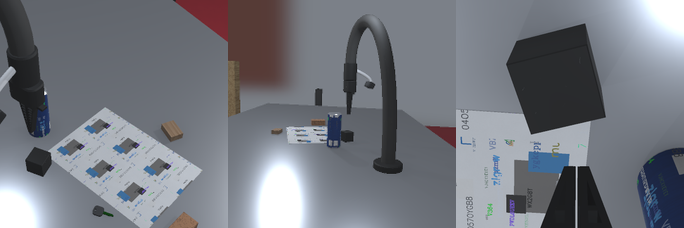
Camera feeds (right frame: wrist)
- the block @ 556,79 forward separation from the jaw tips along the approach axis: 2.9 in.
